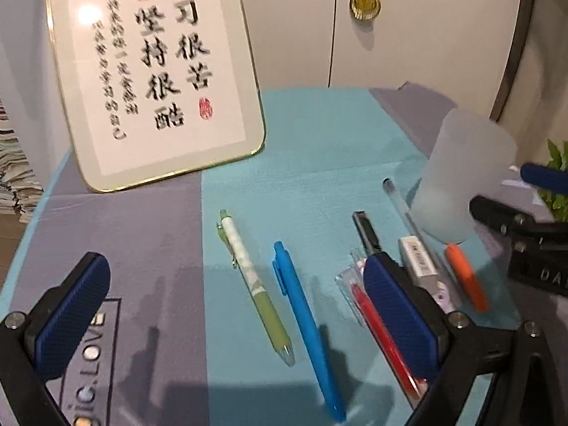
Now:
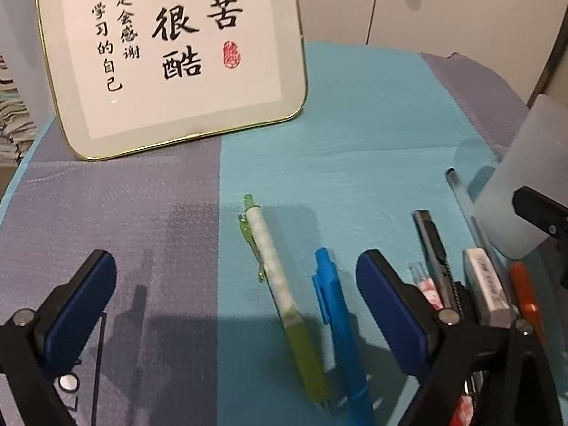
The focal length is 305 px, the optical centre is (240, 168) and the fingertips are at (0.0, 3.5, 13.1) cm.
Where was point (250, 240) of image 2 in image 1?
[225, 240]
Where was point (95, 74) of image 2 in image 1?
[104, 126]
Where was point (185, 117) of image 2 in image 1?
[174, 157]
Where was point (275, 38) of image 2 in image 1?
[238, 94]
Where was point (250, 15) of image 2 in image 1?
[217, 77]
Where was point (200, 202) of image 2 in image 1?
[187, 217]
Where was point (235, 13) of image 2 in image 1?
[206, 77]
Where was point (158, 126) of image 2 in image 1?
[154, 164]
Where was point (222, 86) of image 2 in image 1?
[200, 132]
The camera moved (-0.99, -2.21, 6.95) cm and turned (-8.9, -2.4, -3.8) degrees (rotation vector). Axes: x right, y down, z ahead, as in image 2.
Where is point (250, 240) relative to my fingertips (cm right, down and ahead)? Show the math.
In image 1: (225, 240)
Lens distortion: small
Corrected for the turn = (225, 240) rotated by (8.9, 2.4, 3.8) degrees = (235, 191)
Disparity in y = 191 − 240 = -49 px
Pixels from centre = 191 − 168 = 23 px
Depth = (focal length × move down − pixels from centre × move ahead) ÷ disparity = (305 × (-2.21) − 23 × 6.95) ÷ (-49) = (-674.05 − 159.85) ÷ (-49) = -833.9 ÷ (-49) = 17.0 cm
Right of the camera = (x − centre x) × depth ÷ focal length = (250 − 240) × 17.0 ÷ 305 = 0.6 cm
Down from the camera = (y − centre y) × depth ÷ focal length = (240 − 168) × 17.0 ÷ 305 = 4.0 cm
From the fingertips = (right, down, depth) − fingertips = (0.6, 4.0, 17.0) − (0.0, 3.5, 13.1) = (0.6, 0.5, 3.9) cm
Would closing now pinch that exact spot? no
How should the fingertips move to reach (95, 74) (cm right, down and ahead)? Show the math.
In image 1: (104, 126)
Lens distortion: too large to triangulate
Estimated depth ≈ 19.0 cm
Right of the camera ≈ -10.2 cm
Down from the camera ≈ -6.6 cm
From the fingertips = (right, down, depth) − fingertips = (-10.2, -6.6, 19.0) − (0.0, 3.5, 13.1) = (-10.2, -10.1, 5.9) cm
Would closing now pinch that exact spot? no
